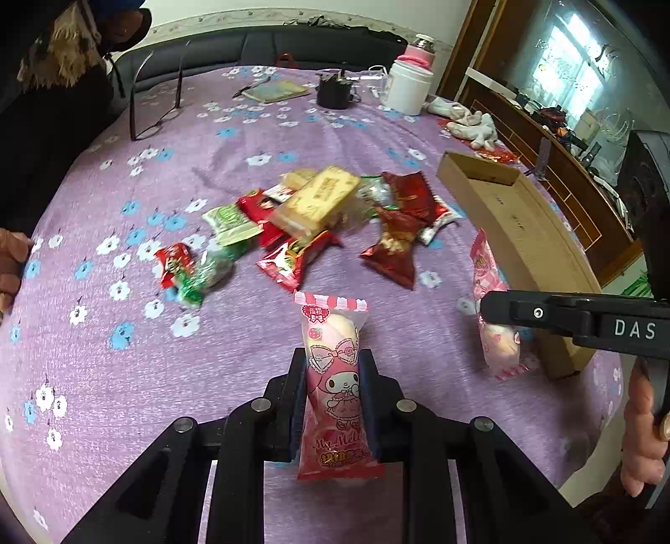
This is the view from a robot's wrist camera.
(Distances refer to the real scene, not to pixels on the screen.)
Can you measure the spot at pixel (294, 393) to the spot at pixel (539, 258)?
360mm
How far does the spot at pixel (344, 439) lie from the point of view of this shot?
98mm
How far back from the lens is the spot at pixel (384, 97)?
408mm
Say which is more distant from the camera: the spot at pixel (168, 205) or the spot at pixel (539, 258).
the spot at pixel (539, 258)
